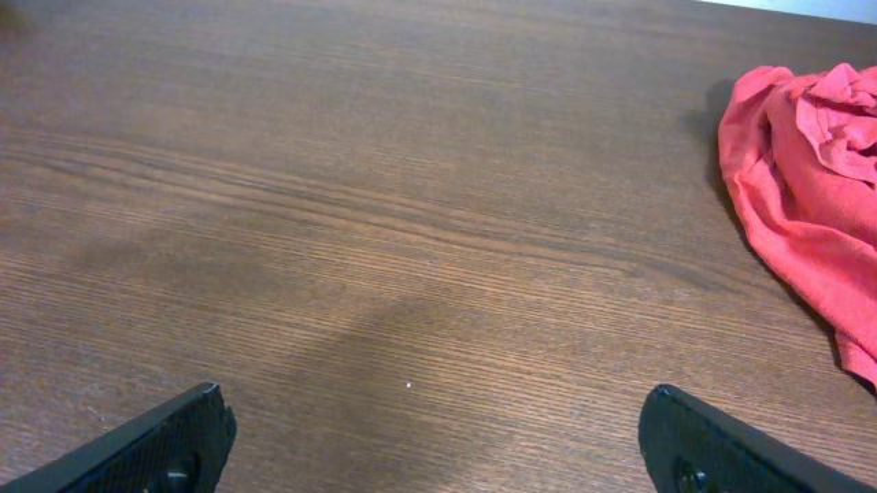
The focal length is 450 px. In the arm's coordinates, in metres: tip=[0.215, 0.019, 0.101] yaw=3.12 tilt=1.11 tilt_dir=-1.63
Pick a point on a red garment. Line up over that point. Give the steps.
Red garment: at (799, 122)
Going straight down, the gripper lands: below the image
Error right in the image ~ 0.228 m
Error up in the image ~ 0.198 m
Image right, in the arm's axes = (cos(yaw), sin(yaw)) = (cos(3.12), sin(3.12)) = (-1.000, 0.022)
Image up, in the arm's axes = (-sin(yaw), cos(yaw)) = (-0.022, -1.000)
Move = error right * image right + error up * image up = 0.228 * (-1.000, 0.022) + 0.198 * (-0.022, -1.000) = (-0.232, -0.193) m
New position = tip + move = (0.215, 0.019) + (-0.232, -0.193) = (-0.017, -0.174) m
Length of the move = sqrt((-0.232)**2 + (-0.193)**2) = 0.302 m
Lined up already (within 0.02 m)? 0.302 >= 0.02, so no
